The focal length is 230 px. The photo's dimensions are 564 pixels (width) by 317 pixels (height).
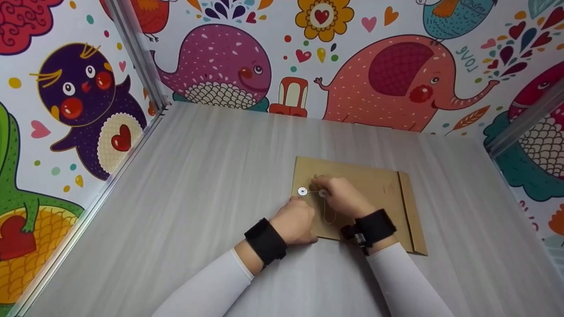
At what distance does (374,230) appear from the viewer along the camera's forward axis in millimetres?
463

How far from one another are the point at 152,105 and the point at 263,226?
65.1cm

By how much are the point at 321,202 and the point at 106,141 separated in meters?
0.620

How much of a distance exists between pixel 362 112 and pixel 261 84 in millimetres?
355

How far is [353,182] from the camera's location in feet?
2.130

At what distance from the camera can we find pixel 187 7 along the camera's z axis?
604 mm

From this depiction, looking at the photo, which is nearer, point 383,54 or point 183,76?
point 383,54

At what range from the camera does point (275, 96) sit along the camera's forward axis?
779mm

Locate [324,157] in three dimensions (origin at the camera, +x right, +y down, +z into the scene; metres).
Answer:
(0.131, 0.008, 0.711)

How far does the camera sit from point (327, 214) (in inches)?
23.26

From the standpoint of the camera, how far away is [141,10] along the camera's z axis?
0.618 m

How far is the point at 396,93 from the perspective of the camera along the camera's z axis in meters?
0.715

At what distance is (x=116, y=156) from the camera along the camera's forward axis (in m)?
0.692

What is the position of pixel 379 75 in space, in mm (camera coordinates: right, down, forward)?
(288, -234, 683)

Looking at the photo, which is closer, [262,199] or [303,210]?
[303,210]

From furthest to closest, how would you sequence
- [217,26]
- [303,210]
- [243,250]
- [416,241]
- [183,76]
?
[183,76], [217,26], [416,241], [303,210], [243,250]

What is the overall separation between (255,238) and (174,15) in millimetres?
616

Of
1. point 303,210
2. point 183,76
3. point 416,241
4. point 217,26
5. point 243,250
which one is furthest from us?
point 183,76

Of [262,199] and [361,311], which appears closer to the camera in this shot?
[361,311]

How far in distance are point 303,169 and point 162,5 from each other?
1.907 ft

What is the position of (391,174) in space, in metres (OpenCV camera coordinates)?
(0.324, 0.057, 0.679)

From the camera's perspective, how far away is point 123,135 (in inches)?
27.98

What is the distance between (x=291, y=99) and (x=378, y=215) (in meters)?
0.470
